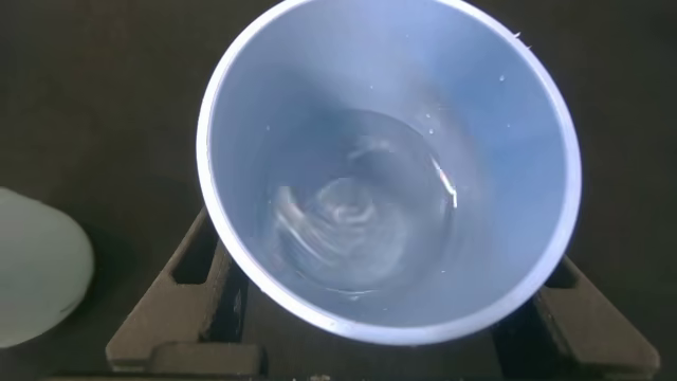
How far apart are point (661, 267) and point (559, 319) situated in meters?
0.199

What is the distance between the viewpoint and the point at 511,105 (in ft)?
0.305

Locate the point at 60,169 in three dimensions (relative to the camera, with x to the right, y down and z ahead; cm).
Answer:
(-15.9, -1.4, 19.6)

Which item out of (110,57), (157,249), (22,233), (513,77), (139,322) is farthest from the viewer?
(110,57)

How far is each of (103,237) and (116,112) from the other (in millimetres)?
78

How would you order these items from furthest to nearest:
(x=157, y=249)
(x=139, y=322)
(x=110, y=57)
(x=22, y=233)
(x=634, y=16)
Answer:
(x=634, y=16)
(x=110, y=57)
(x=157, y=249)
(x=22, y=233)
(x=139, y=322)

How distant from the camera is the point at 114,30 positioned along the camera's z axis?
0.230 meters

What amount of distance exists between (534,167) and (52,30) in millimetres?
295

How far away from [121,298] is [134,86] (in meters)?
0.130

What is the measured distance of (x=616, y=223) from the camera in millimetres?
209

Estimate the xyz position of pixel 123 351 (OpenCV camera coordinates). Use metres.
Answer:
(-0.039, 0.029, 0.062)

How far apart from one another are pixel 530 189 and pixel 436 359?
12.6 centimetres

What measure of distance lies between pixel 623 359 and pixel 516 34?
253 mm

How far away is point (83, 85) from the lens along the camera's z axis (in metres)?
0.214

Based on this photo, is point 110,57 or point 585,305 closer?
point 585,305

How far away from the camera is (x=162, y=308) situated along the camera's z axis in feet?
0.231

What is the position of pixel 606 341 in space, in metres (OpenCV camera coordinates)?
(0.053, 0.029, 0.067)

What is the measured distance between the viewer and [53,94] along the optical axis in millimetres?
211

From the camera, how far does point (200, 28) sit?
0.234 m

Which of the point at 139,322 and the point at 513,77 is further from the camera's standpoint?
the point at 513,77

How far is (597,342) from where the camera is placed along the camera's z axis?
6.6 cm

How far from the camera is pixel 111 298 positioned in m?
0.177

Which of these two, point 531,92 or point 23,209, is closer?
point 531,92
